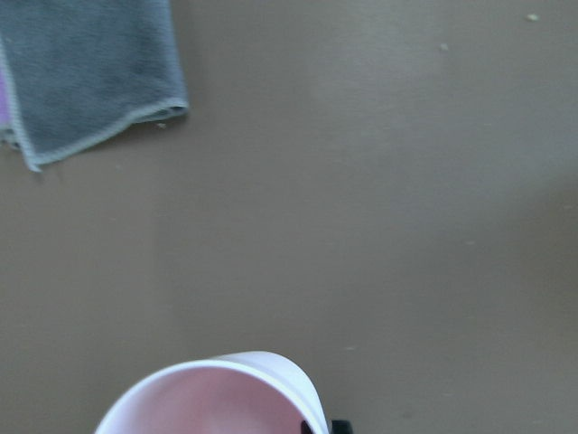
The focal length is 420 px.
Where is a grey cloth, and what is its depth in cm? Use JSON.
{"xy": [91, 68], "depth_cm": 25.9}
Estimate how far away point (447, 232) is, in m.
0.241
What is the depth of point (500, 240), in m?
0.238
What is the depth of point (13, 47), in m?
0.264
